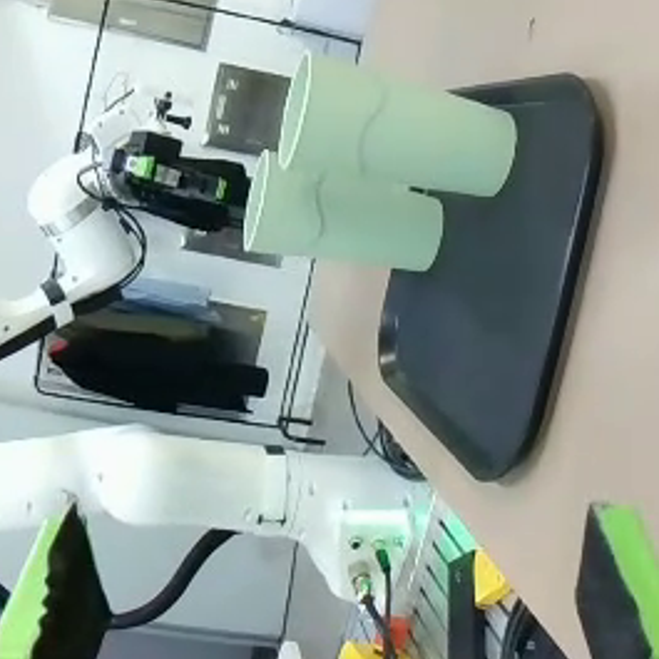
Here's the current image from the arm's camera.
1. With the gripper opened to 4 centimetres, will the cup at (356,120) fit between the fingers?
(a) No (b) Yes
(a)
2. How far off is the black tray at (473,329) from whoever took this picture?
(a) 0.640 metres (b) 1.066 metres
(a)
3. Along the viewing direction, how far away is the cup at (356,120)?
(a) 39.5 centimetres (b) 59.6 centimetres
(b)
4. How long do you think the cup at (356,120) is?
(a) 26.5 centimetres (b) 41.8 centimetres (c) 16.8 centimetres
(c)
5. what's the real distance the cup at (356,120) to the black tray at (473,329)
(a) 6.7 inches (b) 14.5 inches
(a)
